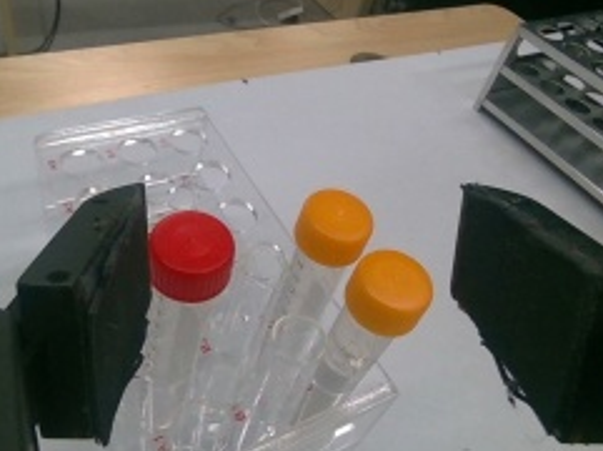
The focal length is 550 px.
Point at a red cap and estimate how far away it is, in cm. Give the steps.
Pixel: (191, 241)
Edges: (192, 211), (192, 301)
Size in pixels = 301 − 211 = 90 px
Physical size ≈ 2.2 cm
Depth = focal length × physical size ÷ size in pixels = 550 × 2.2 ÷ 90 = 13.4 cm
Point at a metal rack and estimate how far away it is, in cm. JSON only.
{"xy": [584, 121], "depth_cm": 36.0}
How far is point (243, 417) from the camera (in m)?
0.162
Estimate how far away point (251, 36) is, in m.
0.501
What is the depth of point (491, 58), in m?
0.495
